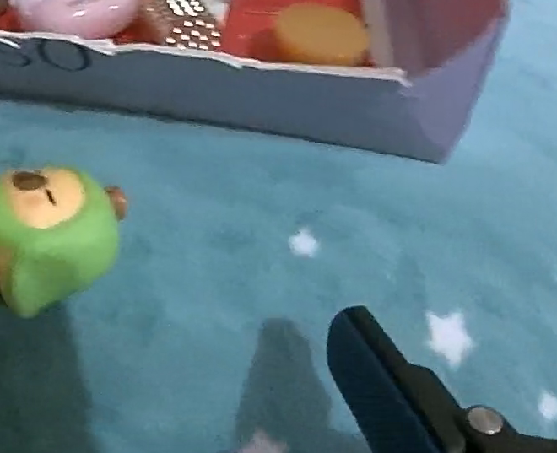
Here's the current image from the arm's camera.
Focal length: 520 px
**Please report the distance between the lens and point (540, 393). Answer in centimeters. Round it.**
14 centimeters.

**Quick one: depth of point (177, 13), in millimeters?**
182 millimeters.

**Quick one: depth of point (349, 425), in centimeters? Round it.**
13 centimeters.

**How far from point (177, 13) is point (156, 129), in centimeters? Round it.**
5 centimeters.

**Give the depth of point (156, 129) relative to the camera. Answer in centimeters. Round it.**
18 centimeters.

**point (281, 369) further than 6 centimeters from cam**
Yep.

